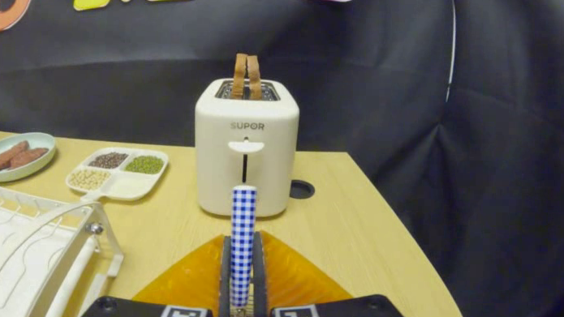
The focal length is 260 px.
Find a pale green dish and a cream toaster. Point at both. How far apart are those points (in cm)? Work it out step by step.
Pale green dish: at (43, 141), depth: about 46.9 cm
Cream toaster: at (245, 126), depth: about 26.5 cm
Offset across the image: about 46.2 cm
Depth offset = 46.9 - 26.5 = 20.4 cm
Distance = sqrt(offset across the image^2 + depth offset^2) = sqrt(46.2^2 + 20.4^2) = 50.5 cm
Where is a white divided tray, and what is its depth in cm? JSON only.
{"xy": [126, 186], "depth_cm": 36.7}
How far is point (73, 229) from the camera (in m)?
0.26
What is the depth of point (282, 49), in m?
0.55
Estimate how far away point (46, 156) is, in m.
0.40
